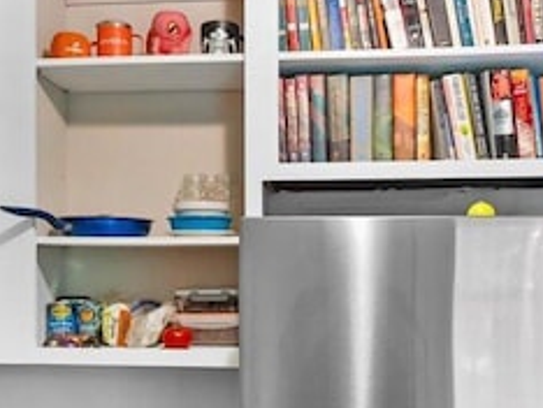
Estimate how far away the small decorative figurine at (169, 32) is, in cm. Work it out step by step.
Edges: (147, 33), (193, 32)
Physical size ~ 11.4 cm
Apparent size = sqrt((193 - 147)**2 + (33 - 32)**2) = 46 px
Focal length ~ 740 px
Distance from the camera = focal length * physical size / apparent size = 740 * 11.4 / 46 = 183.4 cm
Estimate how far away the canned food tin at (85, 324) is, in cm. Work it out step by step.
Edges: (84, 296), (92, 345)
Physical size ~ 12.7 cm
Apparent size = sqrt((92 - 84)**2 + (345 - 296)**2) = 50 px
Distance from the camera = focal length * physical size / apparent size = 740 * 12.7 / 50 = 188.0 cm
